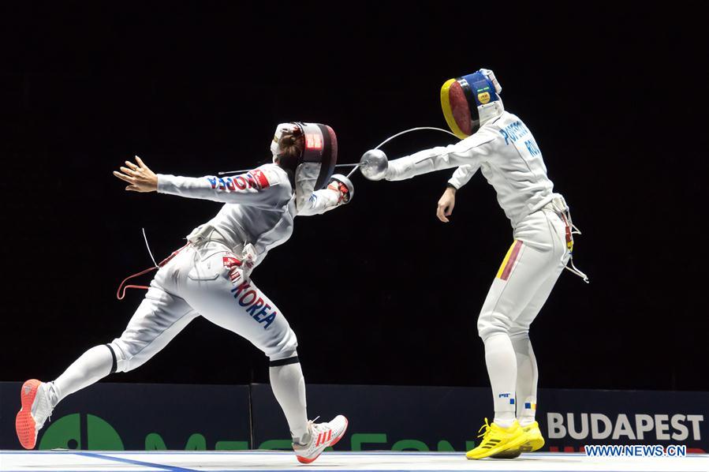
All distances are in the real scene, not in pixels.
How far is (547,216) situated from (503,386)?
2.18 ft

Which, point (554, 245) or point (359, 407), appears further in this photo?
point (359, 407)

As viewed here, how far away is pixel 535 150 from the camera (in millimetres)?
5961

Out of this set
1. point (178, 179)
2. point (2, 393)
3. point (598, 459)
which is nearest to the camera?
point (178, 179)

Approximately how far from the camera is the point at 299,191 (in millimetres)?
5258

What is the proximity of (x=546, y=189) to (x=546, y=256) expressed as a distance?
0.33 m

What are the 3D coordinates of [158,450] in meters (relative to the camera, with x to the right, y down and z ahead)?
(-0.89, 0.97, 7.67)

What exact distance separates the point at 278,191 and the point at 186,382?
507 cm

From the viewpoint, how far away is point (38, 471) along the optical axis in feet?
13.5

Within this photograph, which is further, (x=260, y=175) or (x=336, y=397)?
(x=336, y=397)

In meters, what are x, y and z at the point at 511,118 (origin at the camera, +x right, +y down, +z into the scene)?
(0.56, -0.42, 6.03)

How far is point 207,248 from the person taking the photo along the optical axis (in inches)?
197

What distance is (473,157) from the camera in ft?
18.8

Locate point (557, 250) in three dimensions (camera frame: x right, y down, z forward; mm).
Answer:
(688, 49, 5695)

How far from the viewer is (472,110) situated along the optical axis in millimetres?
6117

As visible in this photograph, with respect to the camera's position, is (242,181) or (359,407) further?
(359,407)

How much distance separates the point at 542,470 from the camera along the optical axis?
4285 mm

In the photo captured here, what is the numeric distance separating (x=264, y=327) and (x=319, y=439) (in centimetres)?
41

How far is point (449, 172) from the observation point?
11.4 metres

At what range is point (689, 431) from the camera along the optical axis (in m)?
8.63

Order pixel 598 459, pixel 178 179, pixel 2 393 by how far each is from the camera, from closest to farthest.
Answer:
pixel 178 179 → pixel 598 459 → pixel 2 393

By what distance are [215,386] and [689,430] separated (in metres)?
2.45

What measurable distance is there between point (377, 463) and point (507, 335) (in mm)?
685
